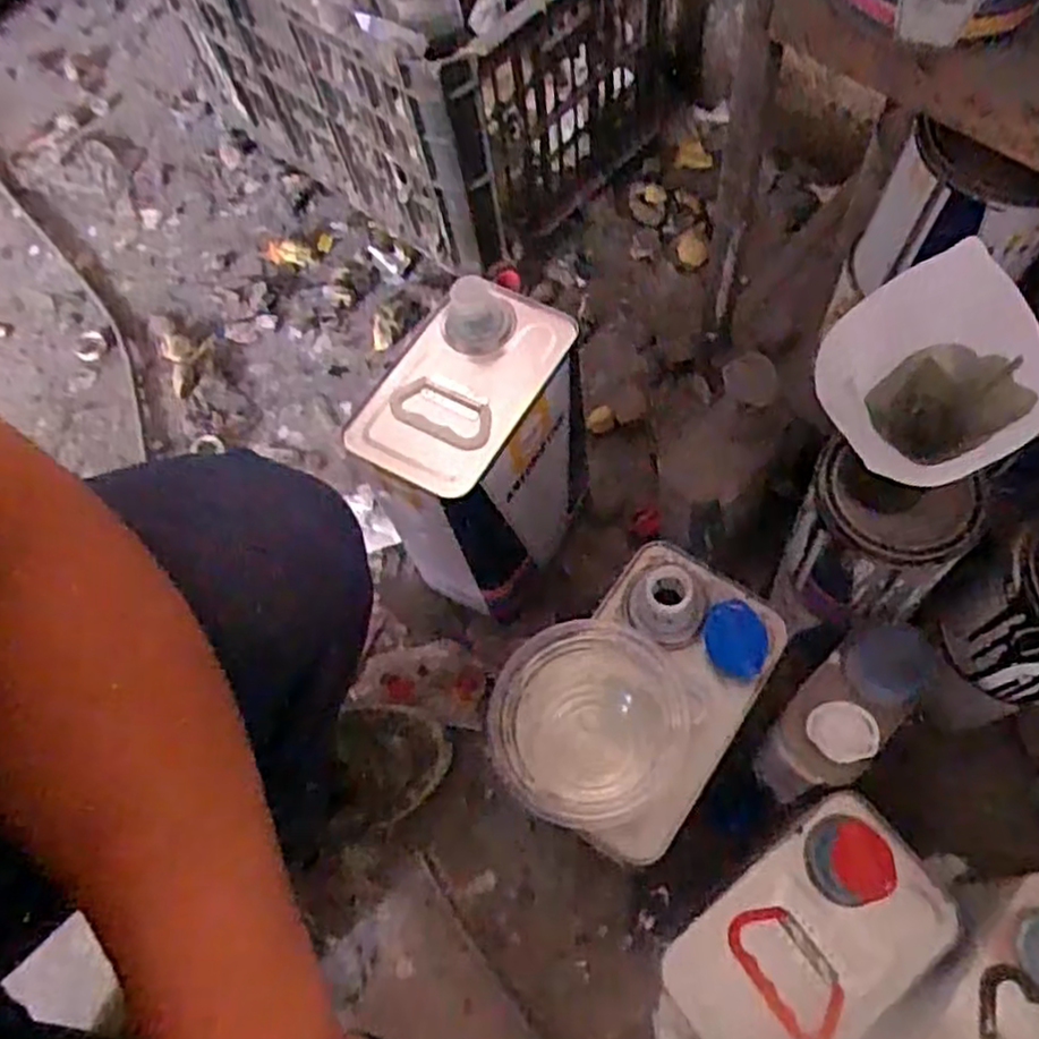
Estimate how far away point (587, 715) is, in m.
0.383
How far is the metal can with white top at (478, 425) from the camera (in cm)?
68.3
